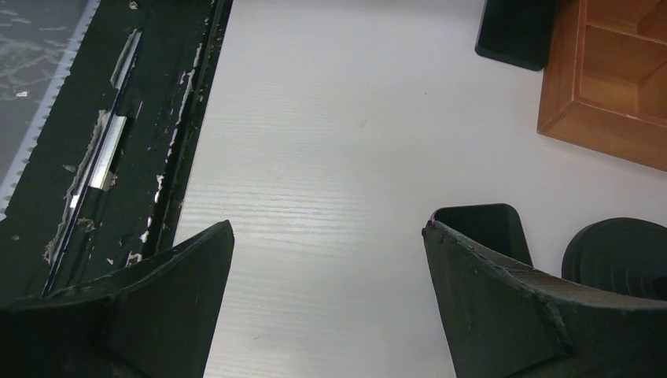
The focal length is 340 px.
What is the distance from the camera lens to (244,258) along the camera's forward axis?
25.9 centimetres

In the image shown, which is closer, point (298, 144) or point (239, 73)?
point (298, 144)

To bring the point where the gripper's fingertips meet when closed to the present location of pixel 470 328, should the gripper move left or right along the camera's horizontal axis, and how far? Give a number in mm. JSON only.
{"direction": "right", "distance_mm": 43}

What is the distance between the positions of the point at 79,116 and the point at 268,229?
20.0cm

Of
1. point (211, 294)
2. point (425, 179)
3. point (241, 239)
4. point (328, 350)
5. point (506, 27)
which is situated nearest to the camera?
point (211, 294)

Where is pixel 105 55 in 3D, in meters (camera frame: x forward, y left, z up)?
(0.322, 0.217, 0.129)

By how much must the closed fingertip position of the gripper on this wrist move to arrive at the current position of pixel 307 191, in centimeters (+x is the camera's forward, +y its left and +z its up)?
(13.1, 1.8, 1.5)

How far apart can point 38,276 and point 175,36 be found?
241 millimetres

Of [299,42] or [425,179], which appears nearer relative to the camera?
[425,179]

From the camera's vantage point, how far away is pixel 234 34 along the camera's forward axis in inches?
13.52

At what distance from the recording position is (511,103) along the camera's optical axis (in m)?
0.32

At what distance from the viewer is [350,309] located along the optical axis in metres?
0.25

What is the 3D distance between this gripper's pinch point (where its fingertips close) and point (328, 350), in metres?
0.13

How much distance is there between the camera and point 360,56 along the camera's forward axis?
33.6 cm

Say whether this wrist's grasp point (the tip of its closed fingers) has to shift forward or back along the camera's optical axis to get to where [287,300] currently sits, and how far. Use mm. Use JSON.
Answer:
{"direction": "forward", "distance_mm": 98}

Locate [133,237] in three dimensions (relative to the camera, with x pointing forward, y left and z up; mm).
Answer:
(261, 153, -36)

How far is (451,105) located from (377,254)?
16.0 centimetres

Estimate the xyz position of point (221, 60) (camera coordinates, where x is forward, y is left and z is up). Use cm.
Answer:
(33.0, 10.8, 12.7)

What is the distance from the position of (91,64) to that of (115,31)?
1.75 inches

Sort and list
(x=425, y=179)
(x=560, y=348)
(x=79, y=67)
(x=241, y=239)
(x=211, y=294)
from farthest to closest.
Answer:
(x=79, y=67) → (x=425, y=179) → (x=241, y=239) → (x=211, y=294) → (x=560, y=348)

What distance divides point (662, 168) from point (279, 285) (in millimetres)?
344

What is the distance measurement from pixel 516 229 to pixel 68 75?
415mm

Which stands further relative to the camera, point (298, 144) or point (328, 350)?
point (298, 144)

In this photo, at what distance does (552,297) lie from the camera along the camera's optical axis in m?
0.07

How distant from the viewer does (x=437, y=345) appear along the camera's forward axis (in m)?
0.24

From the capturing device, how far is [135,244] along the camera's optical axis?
25.9 cm

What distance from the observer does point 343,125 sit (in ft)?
1.00
